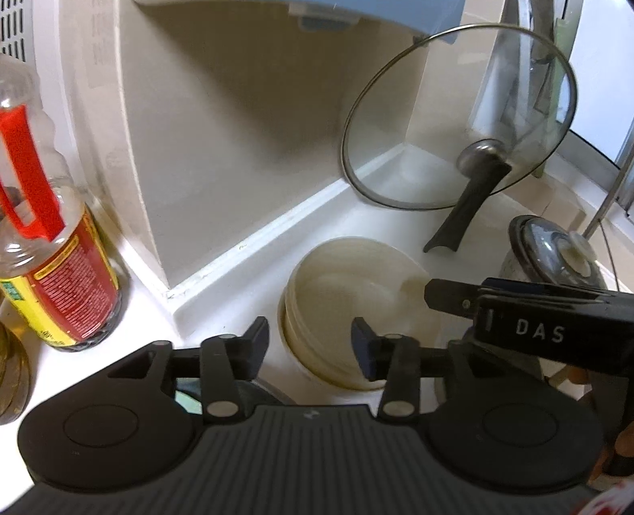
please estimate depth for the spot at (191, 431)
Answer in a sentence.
Measured from the camera, the spot at (191, 431) is 5.1 cm away.
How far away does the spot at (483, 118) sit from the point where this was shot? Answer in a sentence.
The image puts the spot at (483, 118) at a depth of 46.0 cm.
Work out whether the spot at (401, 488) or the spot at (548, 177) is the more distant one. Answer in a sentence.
Comparing how far the spot at (401, 488) and the spot at (548, 177) are from the camera, the farther is the spot at (548, 177).
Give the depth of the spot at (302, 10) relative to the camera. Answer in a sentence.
The z-distance from the camera to the spot at (302, 10) is 9.0 cm.
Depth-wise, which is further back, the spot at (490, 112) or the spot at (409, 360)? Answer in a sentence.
Seen from the camera, of the spot at (490, 112) and the spot at (409, 360) the further one is the spot at (490, 112).
